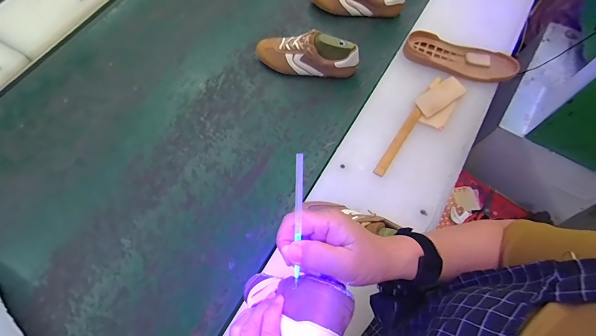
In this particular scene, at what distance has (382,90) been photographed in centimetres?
70.3

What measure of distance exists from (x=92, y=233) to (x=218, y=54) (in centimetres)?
55.6

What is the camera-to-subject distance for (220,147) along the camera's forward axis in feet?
2.456

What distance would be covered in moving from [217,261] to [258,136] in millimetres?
306

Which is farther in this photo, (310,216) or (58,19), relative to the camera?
(58,19)

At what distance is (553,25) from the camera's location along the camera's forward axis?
953mm

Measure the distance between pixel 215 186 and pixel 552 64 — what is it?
3.169 ft

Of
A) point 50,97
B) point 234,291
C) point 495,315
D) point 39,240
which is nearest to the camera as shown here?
point 495,315

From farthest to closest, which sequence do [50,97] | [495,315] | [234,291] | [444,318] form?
[50,97] → [234,291] → [444,318] → [495,315]

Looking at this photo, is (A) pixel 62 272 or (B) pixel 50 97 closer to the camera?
(A) pixel 62 272

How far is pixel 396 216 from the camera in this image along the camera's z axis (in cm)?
61.9

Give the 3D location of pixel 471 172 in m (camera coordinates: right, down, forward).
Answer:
(0.555, 0.014, 0.984)

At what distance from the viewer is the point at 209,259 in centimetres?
63.1

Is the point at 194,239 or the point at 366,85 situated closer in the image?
the point at 194,239

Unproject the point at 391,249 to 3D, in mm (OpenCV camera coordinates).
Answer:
(88, 77, 291)

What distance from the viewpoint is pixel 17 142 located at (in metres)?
0.769

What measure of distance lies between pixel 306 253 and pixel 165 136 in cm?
61.5

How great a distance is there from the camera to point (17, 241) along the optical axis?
0.663 m

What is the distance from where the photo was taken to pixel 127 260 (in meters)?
0.640

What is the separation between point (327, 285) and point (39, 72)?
98.7cm

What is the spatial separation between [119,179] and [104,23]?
0.524 metres

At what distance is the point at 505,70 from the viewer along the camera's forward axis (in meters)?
0.735

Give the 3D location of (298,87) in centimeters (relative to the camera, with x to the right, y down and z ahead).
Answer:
(0.2, -21.7, 82.7)
